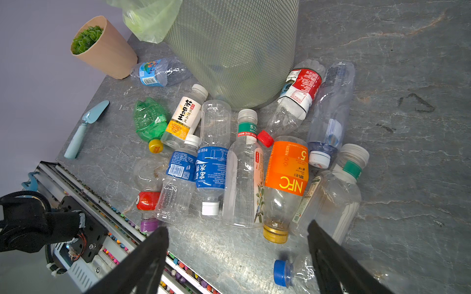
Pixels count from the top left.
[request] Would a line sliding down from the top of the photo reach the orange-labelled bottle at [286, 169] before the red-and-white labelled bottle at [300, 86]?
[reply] no
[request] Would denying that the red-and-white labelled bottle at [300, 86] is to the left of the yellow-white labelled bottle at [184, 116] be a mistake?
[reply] no
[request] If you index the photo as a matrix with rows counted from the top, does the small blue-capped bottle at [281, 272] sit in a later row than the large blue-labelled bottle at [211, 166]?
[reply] yes
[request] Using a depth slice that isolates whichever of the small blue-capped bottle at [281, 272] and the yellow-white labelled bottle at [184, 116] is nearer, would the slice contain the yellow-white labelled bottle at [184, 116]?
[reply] no
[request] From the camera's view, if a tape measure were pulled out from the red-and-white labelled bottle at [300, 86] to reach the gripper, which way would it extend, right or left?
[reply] left
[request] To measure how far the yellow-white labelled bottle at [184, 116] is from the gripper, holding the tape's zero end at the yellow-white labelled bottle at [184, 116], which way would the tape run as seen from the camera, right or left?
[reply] right
